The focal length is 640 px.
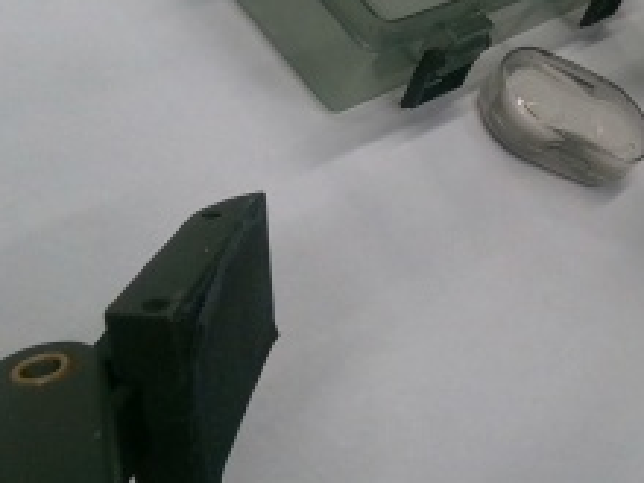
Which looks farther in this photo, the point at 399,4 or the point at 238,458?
the point at 399,4

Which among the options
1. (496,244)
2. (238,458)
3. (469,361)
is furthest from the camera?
(496,244)

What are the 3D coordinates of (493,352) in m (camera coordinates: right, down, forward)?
(0.049, 0.032, 0.176)

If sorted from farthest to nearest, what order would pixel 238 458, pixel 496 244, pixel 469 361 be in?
pixel 496 244 > pixel 469 361 > pixel 238 458

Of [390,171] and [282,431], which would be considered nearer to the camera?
[282,431]

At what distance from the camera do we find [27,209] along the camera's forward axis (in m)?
0.156

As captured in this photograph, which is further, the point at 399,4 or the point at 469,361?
the point at 399,4

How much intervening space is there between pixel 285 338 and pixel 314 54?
86 mm

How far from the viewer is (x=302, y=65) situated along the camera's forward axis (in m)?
0.197

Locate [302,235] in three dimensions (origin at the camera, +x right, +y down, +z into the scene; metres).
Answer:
(-0.005, -0.002, 0.176)

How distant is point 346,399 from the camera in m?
0.157

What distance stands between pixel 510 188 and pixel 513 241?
0.070 ft

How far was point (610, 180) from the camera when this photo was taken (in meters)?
0.218

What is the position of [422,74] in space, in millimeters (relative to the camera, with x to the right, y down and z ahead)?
(31, -51, 193)

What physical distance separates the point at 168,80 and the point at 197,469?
13.6cm

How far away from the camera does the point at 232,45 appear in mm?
200

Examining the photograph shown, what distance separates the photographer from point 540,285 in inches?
7.61

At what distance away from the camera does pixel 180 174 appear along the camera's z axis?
173 mm

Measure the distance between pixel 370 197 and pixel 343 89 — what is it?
0.108 feet

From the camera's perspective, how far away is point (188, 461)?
7.4cm

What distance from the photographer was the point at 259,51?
203 mm

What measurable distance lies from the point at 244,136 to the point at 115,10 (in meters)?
0.054

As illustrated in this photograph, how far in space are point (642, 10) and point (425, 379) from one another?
24.3 cm
